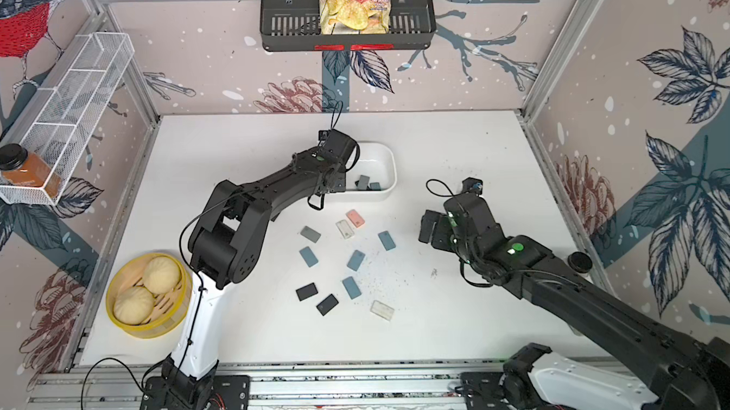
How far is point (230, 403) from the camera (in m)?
0.733
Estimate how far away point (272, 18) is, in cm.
96.3
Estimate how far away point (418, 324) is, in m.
0.839
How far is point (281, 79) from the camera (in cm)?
119.4
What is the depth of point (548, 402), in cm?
61.8
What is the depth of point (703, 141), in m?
0.707
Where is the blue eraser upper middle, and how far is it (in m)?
(385, 237), 0.958 m
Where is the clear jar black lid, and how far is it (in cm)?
(578, 258), 81.9 cm
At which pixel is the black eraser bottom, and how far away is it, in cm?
(329, 303), 85.5 cm
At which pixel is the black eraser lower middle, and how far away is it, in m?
(311, 289), 0.878 m
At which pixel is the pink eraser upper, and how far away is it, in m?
(357, 221), 0.982 m
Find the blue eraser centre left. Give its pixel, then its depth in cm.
(306, 254), 93.7 cm
